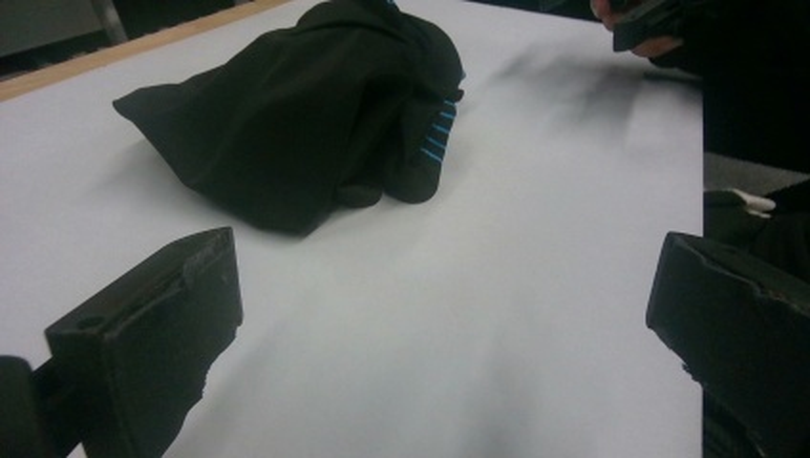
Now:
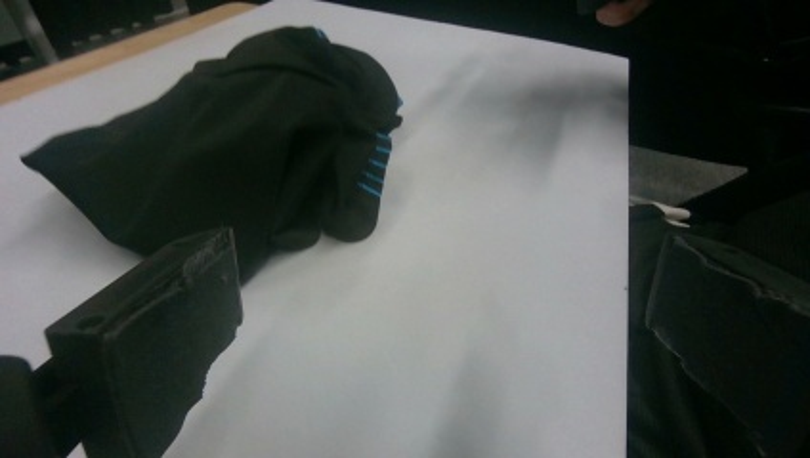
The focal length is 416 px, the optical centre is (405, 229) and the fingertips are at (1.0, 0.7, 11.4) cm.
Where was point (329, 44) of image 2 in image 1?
[399, 12]
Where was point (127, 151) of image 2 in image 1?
[205, 101]
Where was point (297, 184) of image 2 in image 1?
[364, 138]
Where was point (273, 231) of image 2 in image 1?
[339, 183]
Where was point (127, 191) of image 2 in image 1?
[204, 139]
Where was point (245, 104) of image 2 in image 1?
[318, 58]
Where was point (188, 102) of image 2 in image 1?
[264, 56]
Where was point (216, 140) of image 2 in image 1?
[290, 91]
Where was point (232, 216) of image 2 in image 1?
[300, 167]
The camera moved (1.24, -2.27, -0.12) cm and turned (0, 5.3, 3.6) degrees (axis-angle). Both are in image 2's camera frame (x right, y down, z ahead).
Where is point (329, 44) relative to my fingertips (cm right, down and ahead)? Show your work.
In image 1: (399, 12)
Lens distortion: small
With the camera's turn undone = (399, 12) rotated by (0, -5.3, -3.6) degrees = (347, 12)
Shift in y = 12 - 44 = -32 px
Pixels from centre = 12 - 229 = -217 px
Depth = (focal length · move down - pixels from centre · move ahead) / shift = (416 · (-2.27) - (-217) · (-0.12)) / (-32) = (-944.32 - 26.04) / (-32) = -970.36 / (-32) = 30.3 cm
Right of the camera = (x - centre x) · depth / focal length = (329 - 405) · 30.3 / 416 = -5.5 cm
Down from the camera = (y - centre y) · depth / focal length = (44 - 229) · 30.3 / 416 = -13.5 cm
Offset = (right, down, depth) - fingertips = (-5.5, -13.5, 30.3) - (1.0, 0.7, 11.4) = (-6.5, -14.2, 18.9) cm
Is that point where the fingertips would close? no
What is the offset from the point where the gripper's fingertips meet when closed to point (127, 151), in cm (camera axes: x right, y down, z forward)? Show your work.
In image 1: (205, 101)
Lens distortion: small
With the camera's turn undone = (205, 101) rotated by (0, -5.3, -3.6) degrees = (147, 109)
Shift in y = 109 - 151 = -42 px
Pixels from centre = 109 - 229 = -120 px
Depth = (focal length · move down - pixels from centre · move ahead) / shift = (416 · (-2.27) - (-120) · (-0.12)) / (-42) = (-944.32 - 14.4) / (-42) = -958.72 / (-42) = 22.8 cm
Right of the camera ≈ -15.4 cm
Down from the camera ≈ -4.3 cm
Offset = (right, down, depth) - fingertips = (-15.4, -4.3, 22.8) - (1.0, 0.7, 11.4) = (-16.4, -5.0, 11.4) cm
Is that point where the fingertips would close? no
